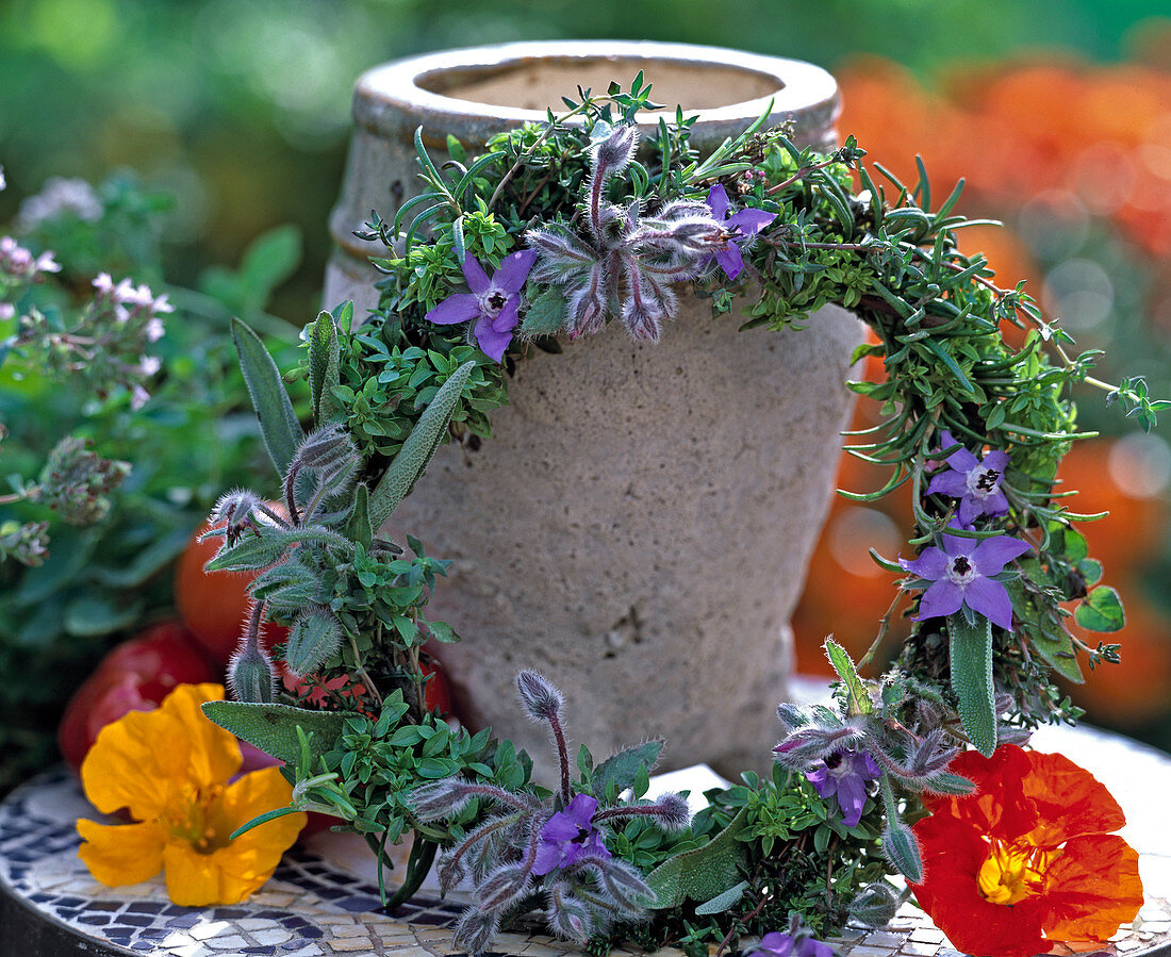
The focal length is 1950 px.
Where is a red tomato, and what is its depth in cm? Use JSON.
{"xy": [131, 685], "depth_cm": 62.1}
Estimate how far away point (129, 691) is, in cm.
61.8
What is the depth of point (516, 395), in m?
0.56
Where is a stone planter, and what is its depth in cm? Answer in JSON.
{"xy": [619, 441], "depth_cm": 56.6}
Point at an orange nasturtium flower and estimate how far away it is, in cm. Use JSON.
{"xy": [183, 804], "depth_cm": 55.9}
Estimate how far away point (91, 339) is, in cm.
60.5
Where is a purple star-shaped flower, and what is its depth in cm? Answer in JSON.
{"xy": [967, 576], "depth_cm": 50.9}
